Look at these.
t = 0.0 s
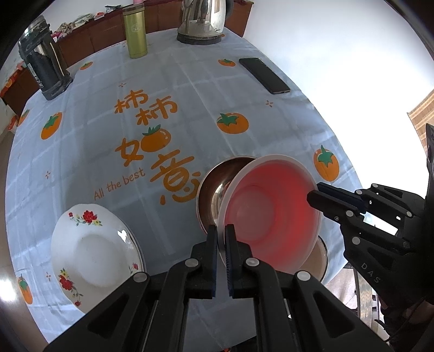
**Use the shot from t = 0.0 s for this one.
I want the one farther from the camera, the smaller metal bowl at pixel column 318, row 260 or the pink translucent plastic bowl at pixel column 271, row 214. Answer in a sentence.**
It's the smaller metal bowl.

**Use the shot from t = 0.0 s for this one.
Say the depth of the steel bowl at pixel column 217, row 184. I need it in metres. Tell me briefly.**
Close to 0.217 m.

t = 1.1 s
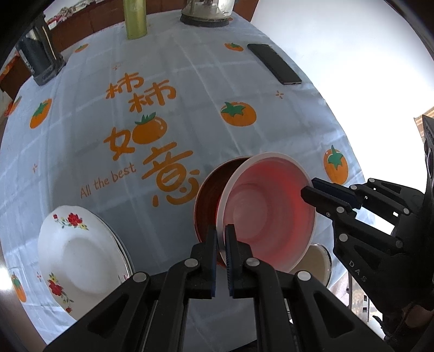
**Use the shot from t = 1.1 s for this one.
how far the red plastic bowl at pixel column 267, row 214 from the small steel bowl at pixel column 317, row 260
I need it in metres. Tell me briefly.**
Looks like 0.118 m.

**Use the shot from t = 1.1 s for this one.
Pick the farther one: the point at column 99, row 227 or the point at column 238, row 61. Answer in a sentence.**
The more distant is the point at column 238, row 61.

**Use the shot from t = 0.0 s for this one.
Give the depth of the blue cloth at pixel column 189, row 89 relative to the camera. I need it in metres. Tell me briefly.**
0.318 m.

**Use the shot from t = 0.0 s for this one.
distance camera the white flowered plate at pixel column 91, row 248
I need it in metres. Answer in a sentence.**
The camera is 0.189 m from the white flowered plate at pixel column 91, row 248.

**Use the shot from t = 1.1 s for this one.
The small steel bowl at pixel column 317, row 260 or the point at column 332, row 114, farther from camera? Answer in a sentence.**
The point at column 332, row 114 is the farther one.

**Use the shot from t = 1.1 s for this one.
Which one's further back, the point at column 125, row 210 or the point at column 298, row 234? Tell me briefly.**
the point at column 125, row 210

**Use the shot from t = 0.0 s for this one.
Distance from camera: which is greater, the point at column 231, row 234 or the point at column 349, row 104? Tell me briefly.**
The point at column 349, row 104.

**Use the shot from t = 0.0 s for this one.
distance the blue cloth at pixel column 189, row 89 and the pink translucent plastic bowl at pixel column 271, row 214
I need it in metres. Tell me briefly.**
0.305 m

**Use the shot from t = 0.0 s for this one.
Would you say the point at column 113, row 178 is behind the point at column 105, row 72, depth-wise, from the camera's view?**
No.

